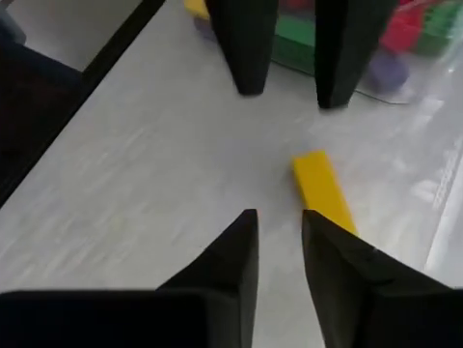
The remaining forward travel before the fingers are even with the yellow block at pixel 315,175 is 108 mm.
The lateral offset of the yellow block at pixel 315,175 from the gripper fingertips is 36 mm right.
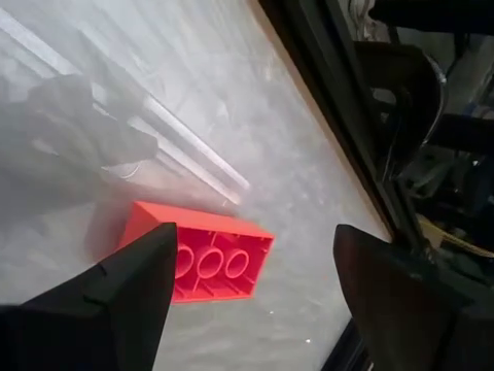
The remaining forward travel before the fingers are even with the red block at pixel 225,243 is 33 mm.
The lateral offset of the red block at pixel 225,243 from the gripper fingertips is 10 mm left.
